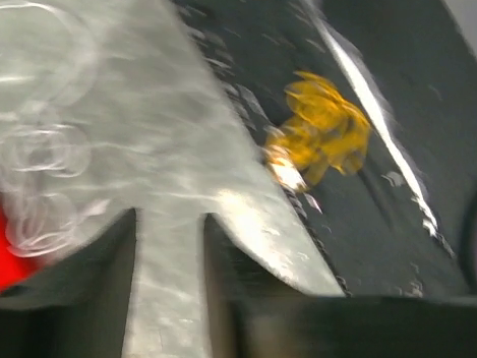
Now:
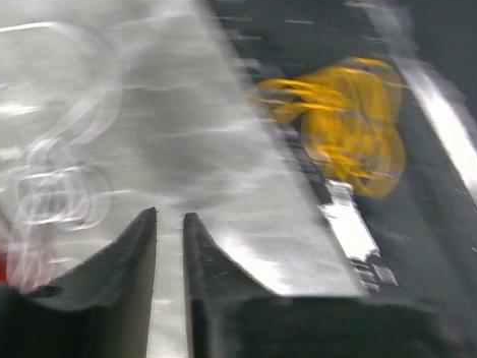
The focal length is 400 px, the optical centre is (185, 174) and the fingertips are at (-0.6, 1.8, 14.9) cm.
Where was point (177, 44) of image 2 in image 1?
[140, 20]
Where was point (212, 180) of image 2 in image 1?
[172, 132]
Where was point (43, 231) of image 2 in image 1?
[36, 178]
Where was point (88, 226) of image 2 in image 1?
[74, 174]
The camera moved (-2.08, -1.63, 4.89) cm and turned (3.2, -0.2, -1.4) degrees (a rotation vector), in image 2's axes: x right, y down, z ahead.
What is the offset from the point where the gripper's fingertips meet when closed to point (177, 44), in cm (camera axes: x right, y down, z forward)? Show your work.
Match in image 1: (140, 20)
Lens distortion: small
With the camera's turn undone = (140, 20) rotated by (-3.2, 0.2, 1.4) degrees = (146, 44)
Disparity in x = 146 - 177 = -31 px
Pixels from centre = 146 - 185 = -39 px
Depth = (focal length × move right - pixels from centre × move ahead) / disparity = (400 × (-2.08) - (-39) × 4.89) / (-31) = (-832 - (-190.71)) / (-31) = -641.29 / (-31) = 20.7 cm
Right of the camera = (x - centre x) × depth / focal length = (177 - 185) × 20.7 / 400 = -0.4 cm
Down from the camera = (y - centre y) × depth / focal length = (44 - 174) × 20.7 / 400 = -6.7 cm
Offset = (right, down, depth) - fingertips = (-0.4, -6.7, 20.7) - (-0.6, 1.8, 14.9) = (0.2, -8.5, 5.8) cm
Is that point where the fingertips would close? no
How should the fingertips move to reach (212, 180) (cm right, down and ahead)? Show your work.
Match in image 1: (172, 132)
Lens distortion: small
With the camera's turn undone = (172, 132) rotated by (-3.2, 0.2, 1.4) degrees = (174, 154)
Disparity in x = 174 - 212 = -38 px
Pixels from centre = 174 - 185 = -11 px
Depth = (focal length × move right - pixels from centre × move ahead) / disparity = (400 × (-2.08) - (-11) × 4.89) / (-38) = (-832 - (-53.79)) / (-38) = -778.21 / (-38) = 20.5 cm
Right of the camera = (x - centre x) × depth / focal length = (212 - 185) × 20.5 / 400 = 1.4 cm
Down from the camera = (y - centre y) × depth / focal length = (180 - 174) × 20.5 / 400 = 0.3 cm
Offset = (right, down, depth) - fingertips = (1.4, 0.3, 20.5) - (-0.6, 1.8, 14.9) = (2.0, -1.5, 5.6) cm
Is that point where the fingertips would close? no
